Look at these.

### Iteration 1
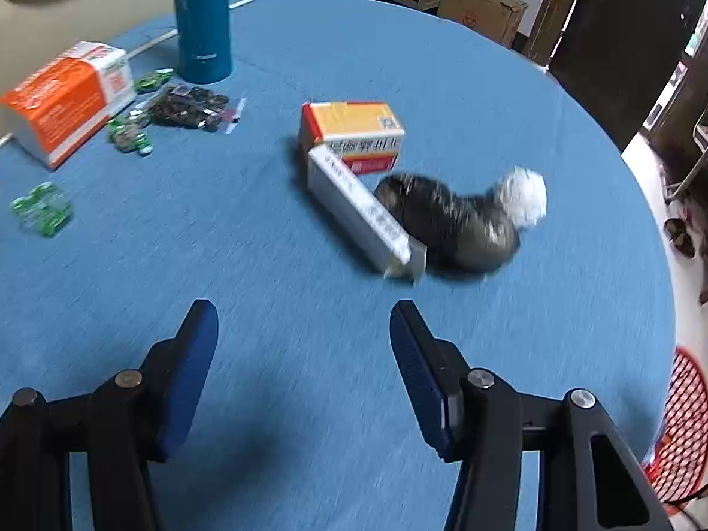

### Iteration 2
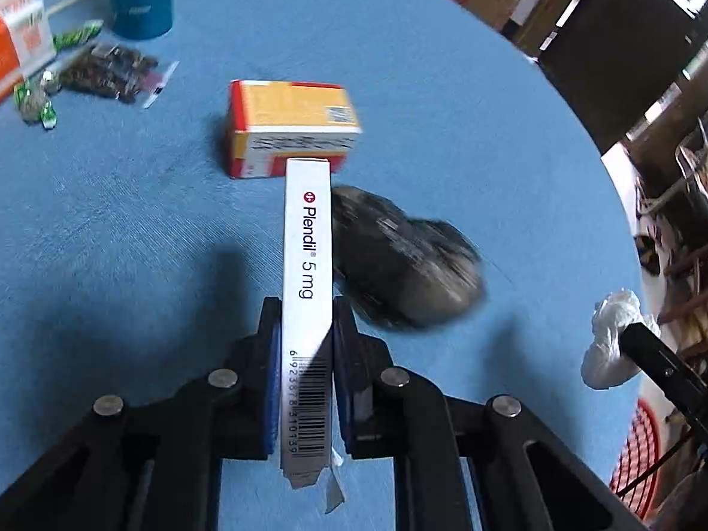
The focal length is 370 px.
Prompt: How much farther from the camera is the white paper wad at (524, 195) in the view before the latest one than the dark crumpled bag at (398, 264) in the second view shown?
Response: 3.2 inches

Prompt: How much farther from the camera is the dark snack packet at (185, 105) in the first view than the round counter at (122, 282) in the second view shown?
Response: 6.0 inches

